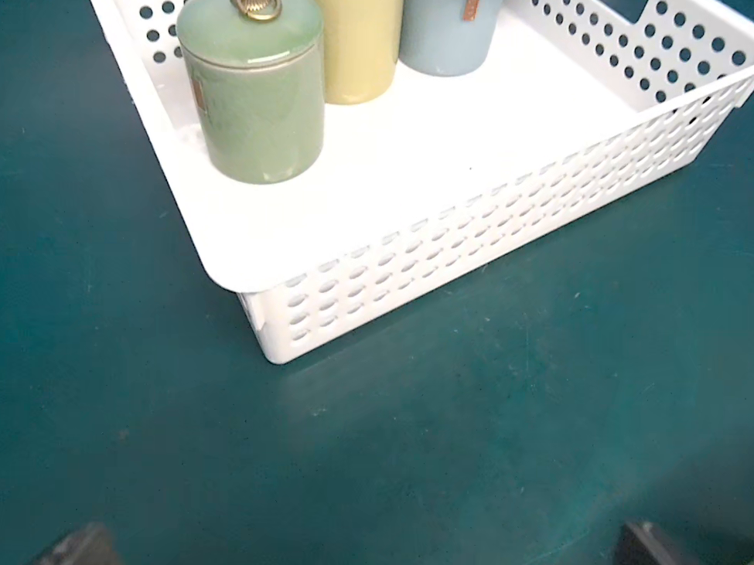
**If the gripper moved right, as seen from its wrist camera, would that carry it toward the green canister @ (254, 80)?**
no

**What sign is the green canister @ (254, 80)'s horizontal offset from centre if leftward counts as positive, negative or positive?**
positive

